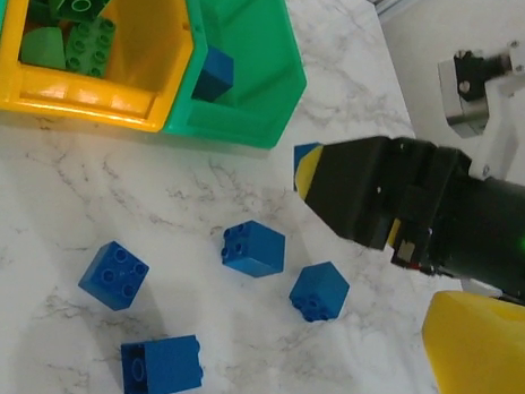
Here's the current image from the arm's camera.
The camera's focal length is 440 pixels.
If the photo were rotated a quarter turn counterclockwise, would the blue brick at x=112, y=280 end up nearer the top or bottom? Bottom.
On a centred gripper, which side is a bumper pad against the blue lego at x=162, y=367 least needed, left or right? Right.
